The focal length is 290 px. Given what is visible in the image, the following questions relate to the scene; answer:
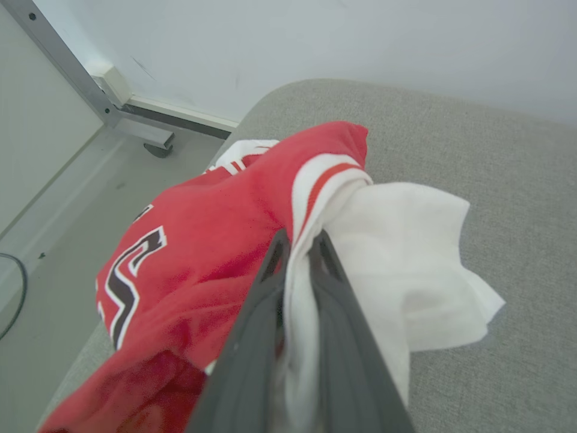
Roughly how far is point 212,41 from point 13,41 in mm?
360

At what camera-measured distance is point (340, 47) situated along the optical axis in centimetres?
41.8

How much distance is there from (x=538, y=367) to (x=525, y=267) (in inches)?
2.46

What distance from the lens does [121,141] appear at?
0.82 meters

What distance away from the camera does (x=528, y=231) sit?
0.642 feet

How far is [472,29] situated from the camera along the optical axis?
0.33 m

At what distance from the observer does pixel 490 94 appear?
37.6 centimetres

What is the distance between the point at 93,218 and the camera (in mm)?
725

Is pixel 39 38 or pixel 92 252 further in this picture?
pixel 92 252

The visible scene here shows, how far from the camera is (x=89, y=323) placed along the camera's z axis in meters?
0.58

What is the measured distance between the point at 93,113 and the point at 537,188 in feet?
2.72

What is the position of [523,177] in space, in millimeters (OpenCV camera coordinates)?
(187, -31, 222)

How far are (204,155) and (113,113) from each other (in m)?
0.23

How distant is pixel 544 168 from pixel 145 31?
651 millimetres

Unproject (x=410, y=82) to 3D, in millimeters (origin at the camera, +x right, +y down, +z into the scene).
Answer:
(173, -190, 411)

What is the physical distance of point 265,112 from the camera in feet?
1.05

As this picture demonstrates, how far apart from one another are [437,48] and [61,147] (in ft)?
2.48

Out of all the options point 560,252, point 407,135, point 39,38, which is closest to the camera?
point 560,252

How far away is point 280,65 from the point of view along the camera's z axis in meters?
0.48

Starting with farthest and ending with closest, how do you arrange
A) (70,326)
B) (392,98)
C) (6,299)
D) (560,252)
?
(6,299) → (70,326) → (392,98) → (560,252)

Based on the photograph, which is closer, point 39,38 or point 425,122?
point 425,122

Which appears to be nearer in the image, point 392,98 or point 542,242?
point 542,242

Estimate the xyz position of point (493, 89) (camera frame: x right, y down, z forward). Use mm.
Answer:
(268, -167, 370)
